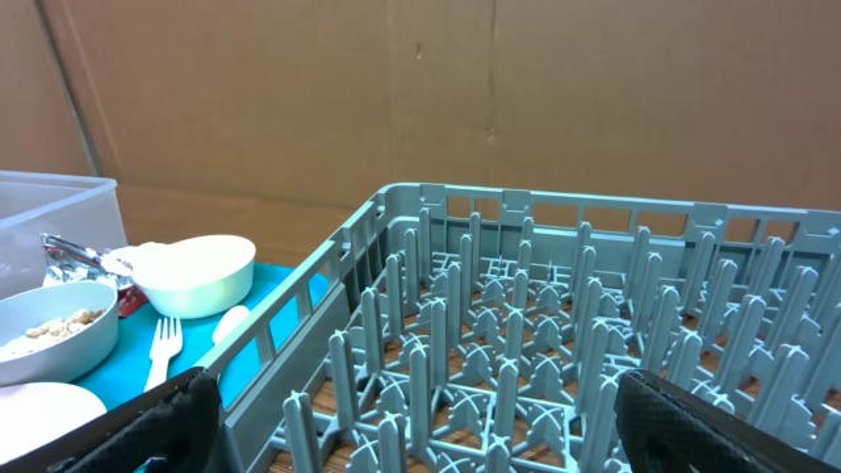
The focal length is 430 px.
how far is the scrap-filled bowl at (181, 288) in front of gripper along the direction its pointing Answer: About 26.8 cm
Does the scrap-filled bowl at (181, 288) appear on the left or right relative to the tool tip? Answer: Left
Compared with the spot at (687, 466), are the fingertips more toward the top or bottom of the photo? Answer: Top
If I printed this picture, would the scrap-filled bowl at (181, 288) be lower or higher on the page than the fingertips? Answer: Higher
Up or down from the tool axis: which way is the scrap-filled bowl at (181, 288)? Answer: Down
